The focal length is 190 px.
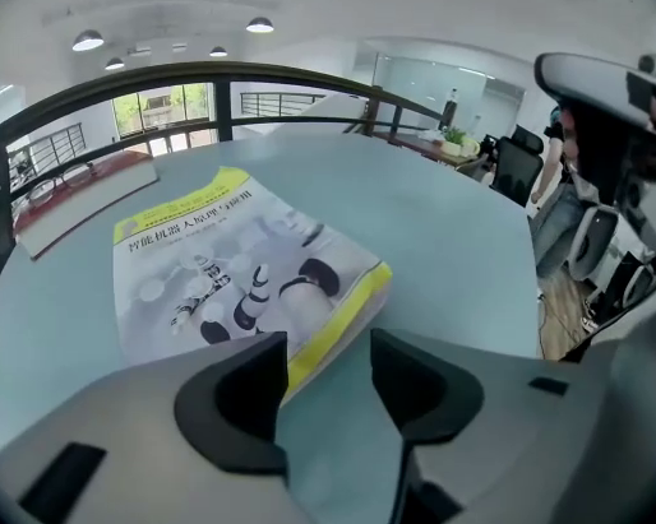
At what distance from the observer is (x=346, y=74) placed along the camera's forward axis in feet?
9.883

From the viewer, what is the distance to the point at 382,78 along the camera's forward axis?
3636mm

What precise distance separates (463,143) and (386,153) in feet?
3.122

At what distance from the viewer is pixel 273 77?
567 mm

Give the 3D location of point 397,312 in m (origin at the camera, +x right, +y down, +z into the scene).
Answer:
(0.063, 0.047, 0.169)

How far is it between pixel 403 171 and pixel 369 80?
5479 millimetres

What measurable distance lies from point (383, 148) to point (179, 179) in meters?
0.666

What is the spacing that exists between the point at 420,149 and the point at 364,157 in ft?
2.479

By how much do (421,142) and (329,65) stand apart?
3836 mm

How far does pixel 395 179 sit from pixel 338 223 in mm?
255

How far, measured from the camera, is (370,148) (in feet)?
1.995

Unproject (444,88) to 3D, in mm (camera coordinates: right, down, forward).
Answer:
(2733, -3960, 2991)

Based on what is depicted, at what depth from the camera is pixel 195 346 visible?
0.124m

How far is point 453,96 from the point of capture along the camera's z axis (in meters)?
1.868

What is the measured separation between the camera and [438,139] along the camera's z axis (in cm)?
125.3

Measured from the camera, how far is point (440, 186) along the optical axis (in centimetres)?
42.7

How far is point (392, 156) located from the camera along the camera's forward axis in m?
0.574

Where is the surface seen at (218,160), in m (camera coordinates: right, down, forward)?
(-0.254, -0.231, 0.372)
